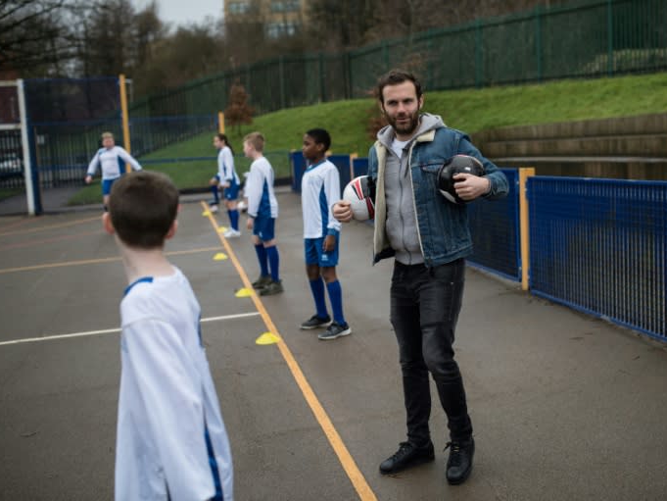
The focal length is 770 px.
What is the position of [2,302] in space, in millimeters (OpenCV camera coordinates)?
(-4543, 713, 10691)

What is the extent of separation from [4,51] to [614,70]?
26968 mm

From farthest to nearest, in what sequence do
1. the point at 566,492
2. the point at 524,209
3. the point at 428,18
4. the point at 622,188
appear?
the point at 428,18, the point at 524,209, the point at 622,188, the point at 566,492

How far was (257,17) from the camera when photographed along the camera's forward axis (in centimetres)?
5835

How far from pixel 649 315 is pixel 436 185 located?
3.50 metres

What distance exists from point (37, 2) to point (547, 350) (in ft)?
103

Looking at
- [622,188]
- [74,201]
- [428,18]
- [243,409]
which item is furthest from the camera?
[428,18]

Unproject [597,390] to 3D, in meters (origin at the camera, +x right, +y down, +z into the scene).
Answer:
(1.98, 1.05, 5.73)

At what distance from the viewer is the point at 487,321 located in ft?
26.2

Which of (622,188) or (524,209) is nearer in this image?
(622,188)

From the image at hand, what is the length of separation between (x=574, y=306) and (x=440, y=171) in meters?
4.40

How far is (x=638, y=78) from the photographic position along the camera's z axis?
17.1 meters

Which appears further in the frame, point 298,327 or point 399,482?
point 298,327

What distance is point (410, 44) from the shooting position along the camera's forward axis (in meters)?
25.6

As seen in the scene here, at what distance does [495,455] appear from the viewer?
4.73m

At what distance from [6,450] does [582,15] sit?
1823cm

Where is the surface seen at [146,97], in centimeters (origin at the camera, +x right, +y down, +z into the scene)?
(-796, -650, 3302)

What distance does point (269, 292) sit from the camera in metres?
10.0

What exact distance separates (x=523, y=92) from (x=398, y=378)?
1633 cm

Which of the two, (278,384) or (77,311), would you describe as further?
(77,311)

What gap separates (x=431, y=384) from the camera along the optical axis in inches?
240

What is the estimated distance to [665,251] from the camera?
646 cm

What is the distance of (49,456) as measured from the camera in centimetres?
523
